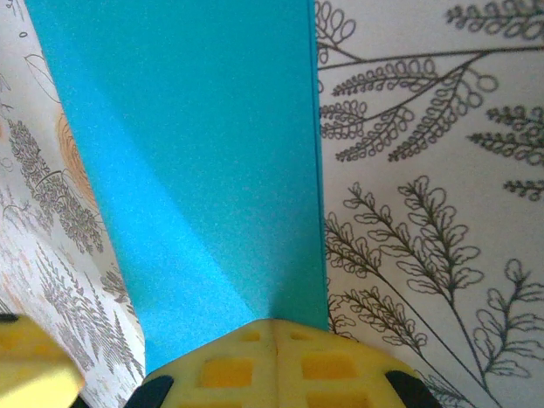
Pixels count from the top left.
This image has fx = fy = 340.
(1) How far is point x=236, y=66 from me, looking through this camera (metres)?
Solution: 0.064 metres.
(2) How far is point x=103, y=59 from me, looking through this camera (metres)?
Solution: 0.091 metres.
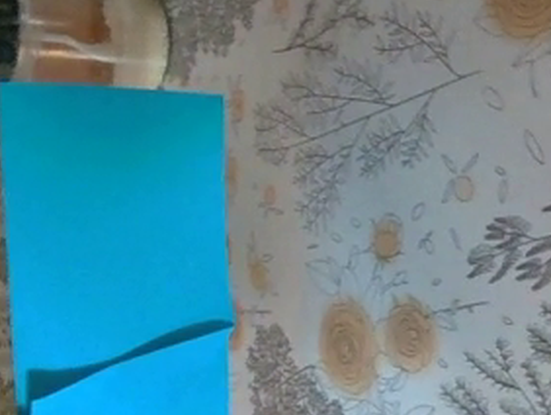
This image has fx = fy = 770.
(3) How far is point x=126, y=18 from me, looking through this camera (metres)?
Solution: 0.462 metres.
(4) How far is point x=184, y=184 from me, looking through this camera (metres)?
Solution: 0.295 metres.
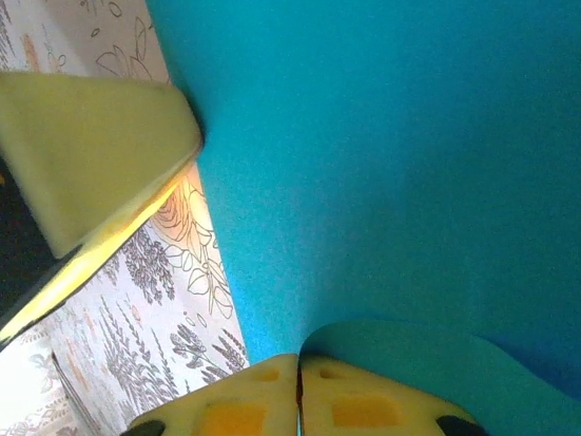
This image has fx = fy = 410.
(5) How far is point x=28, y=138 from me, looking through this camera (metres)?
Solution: 0.068 metres.
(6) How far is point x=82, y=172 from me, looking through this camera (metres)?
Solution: 0.073 metres.
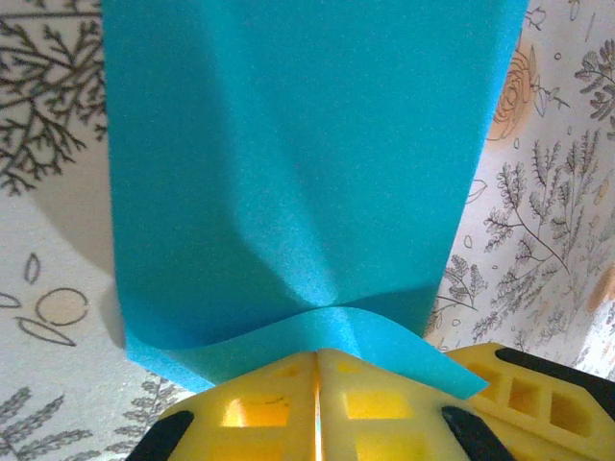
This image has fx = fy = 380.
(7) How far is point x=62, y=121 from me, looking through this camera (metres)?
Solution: 0.054 metres.
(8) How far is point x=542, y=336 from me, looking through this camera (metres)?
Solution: 0.221 metres.
